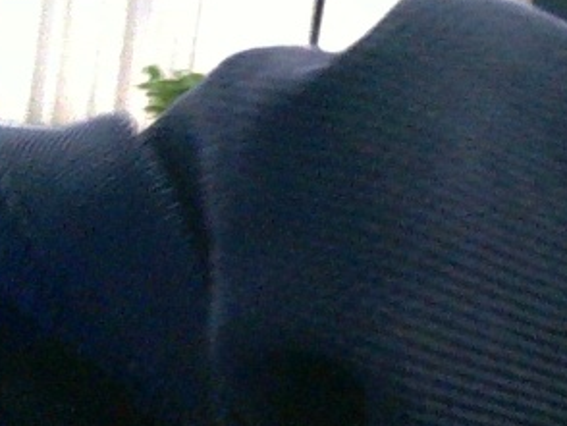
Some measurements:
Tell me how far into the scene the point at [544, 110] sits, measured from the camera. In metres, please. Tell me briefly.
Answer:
Approximately 0.066 meters.
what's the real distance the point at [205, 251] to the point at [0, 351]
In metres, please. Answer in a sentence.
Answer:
It's about 0.027 meters.
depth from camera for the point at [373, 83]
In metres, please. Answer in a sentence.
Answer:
I'd say 0.065 meters.
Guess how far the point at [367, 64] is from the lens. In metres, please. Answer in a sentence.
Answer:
I'd say 0.066 meters.
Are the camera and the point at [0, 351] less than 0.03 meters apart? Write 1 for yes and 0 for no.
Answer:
0
